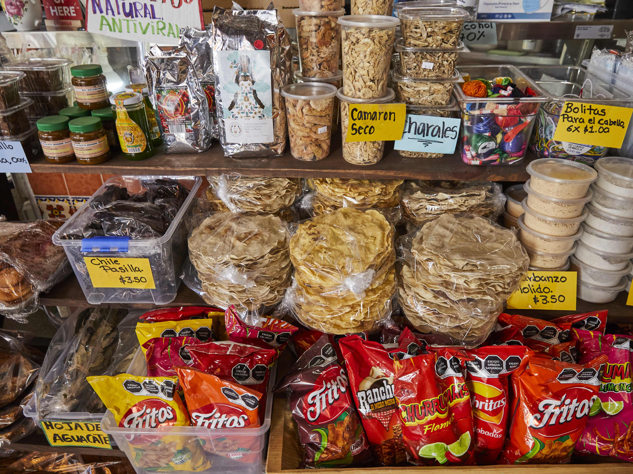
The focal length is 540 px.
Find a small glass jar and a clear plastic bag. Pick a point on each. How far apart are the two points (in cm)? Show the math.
Small glass jar: at (132, 126), depth ≈ 97.2 cm
Clear plastic bag: at (458, 275), depth ≈ 89.2 cm
Difference in the image plane ≈ 62.3 cm
Depth difference = 97.2 - 89.2 = 8.0 cm
Distance = √(difference in the image plane² + depth difference²) = √(62.3² + 8.0²) = 62.8 cm
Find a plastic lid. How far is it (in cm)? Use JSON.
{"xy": [561, 170], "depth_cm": 95.0}
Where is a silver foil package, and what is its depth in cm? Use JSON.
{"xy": [251, 81], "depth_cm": 92.4}
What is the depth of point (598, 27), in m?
1.145
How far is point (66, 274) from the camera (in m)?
1.130
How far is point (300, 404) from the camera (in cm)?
95.3
